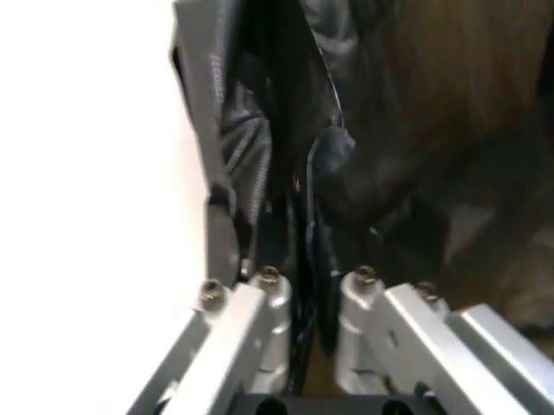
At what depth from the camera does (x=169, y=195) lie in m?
0.20

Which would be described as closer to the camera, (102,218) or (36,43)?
(36,43)

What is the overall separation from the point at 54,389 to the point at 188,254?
11.0cm

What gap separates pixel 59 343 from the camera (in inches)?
7.17

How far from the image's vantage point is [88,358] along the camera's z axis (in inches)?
7.81

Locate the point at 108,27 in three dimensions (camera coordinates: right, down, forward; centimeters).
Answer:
(-8.8, -7.1, 14.4)

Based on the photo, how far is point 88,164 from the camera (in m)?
0.16

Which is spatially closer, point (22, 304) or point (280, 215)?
point (280, 215)

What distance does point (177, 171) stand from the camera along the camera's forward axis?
0.19 meters

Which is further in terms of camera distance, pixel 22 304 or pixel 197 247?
pixel 197 247

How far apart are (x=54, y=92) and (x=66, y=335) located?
0.12m

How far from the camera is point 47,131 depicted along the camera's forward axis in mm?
143

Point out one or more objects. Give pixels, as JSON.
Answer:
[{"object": "film", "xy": [325, 159]}]

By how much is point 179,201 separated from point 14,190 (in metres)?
0.09

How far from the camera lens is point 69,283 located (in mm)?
174

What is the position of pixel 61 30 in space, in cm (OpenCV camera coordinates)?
(-10.4, -6.4, 13.4)

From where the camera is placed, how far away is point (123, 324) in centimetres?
20.7
